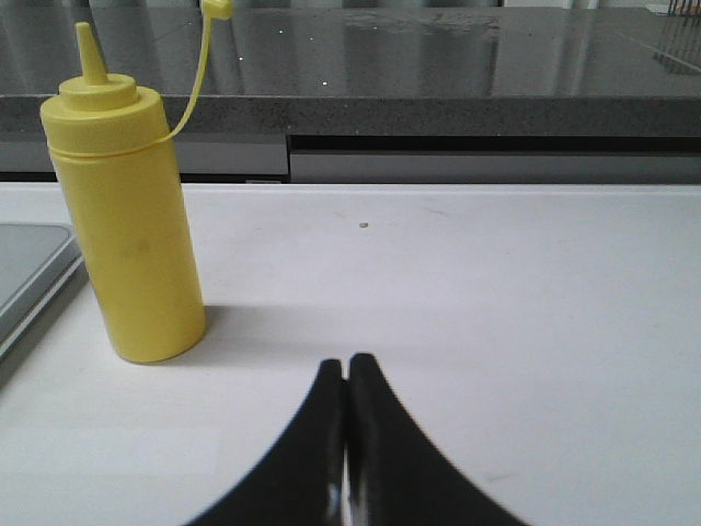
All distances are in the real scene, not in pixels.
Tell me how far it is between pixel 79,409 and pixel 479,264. 30.7 centimeters
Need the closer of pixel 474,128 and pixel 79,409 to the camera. Pixel 79,409
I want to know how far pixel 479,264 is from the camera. 44.7 centimeters
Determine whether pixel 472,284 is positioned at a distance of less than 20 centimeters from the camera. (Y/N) N
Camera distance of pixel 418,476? 7.1 centimeters
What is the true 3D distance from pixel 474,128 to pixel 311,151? 17.1 centimeters
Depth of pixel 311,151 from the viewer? 57.9 centimeters
